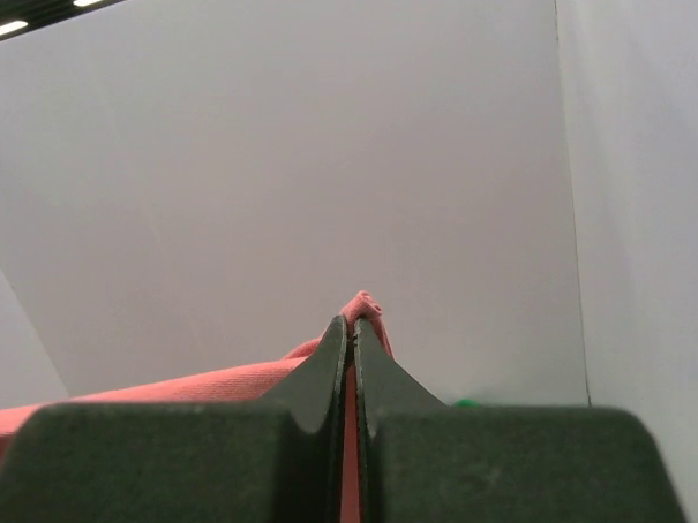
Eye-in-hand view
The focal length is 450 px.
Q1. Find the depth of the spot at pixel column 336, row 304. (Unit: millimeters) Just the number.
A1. 944

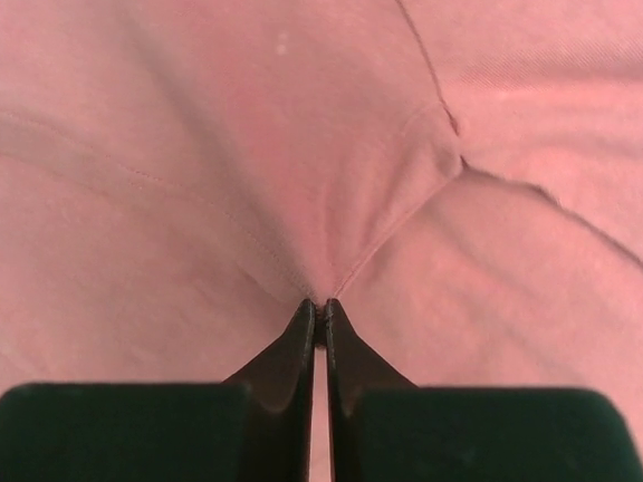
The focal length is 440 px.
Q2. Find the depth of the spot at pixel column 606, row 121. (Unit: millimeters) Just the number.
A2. 151

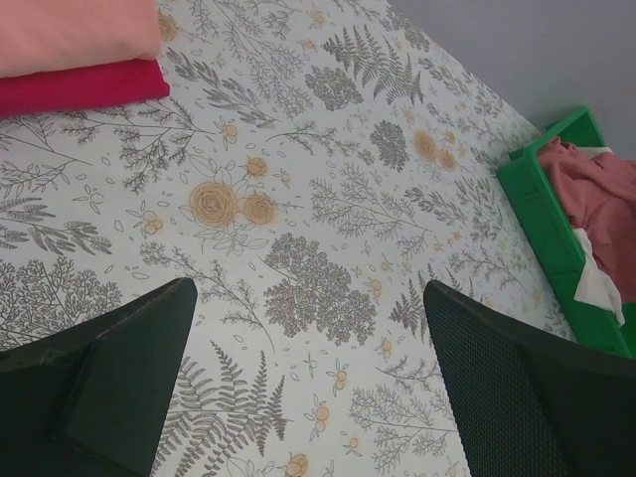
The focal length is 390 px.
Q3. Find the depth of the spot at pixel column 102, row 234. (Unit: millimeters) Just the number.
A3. 270

